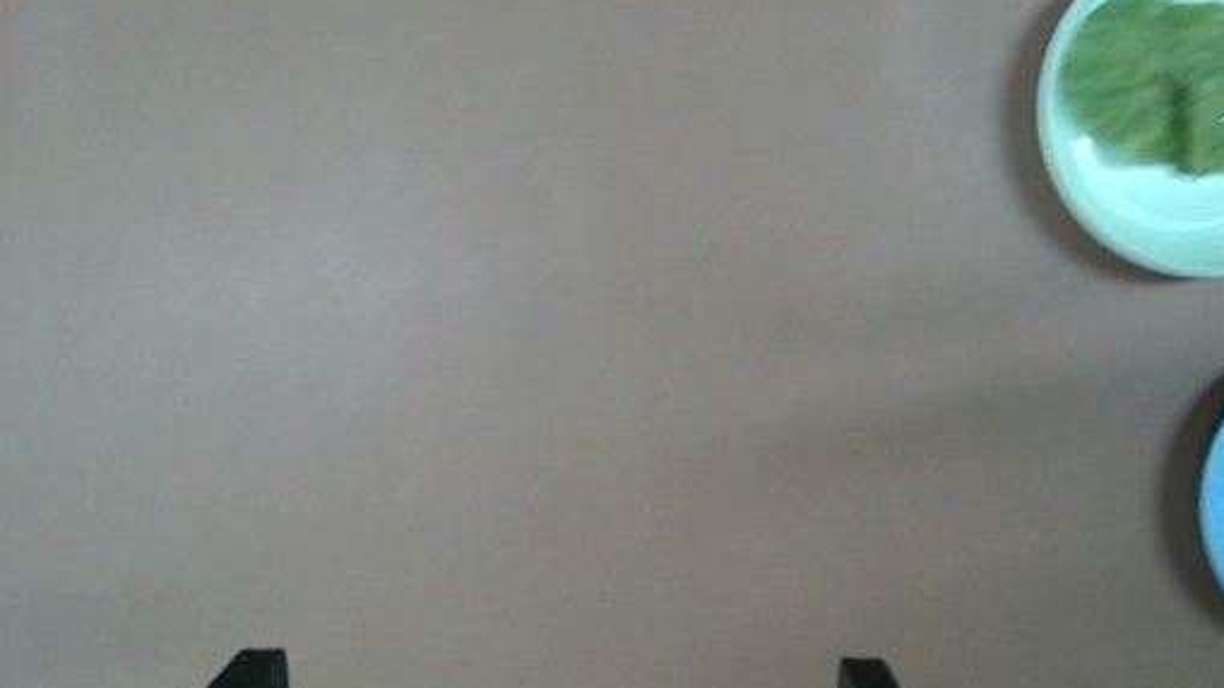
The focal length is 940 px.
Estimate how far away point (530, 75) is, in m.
0.563
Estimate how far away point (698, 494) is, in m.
0.579
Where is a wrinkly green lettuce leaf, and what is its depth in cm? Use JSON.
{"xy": [1153, 75], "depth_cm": 53.6}
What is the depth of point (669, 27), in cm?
56.0
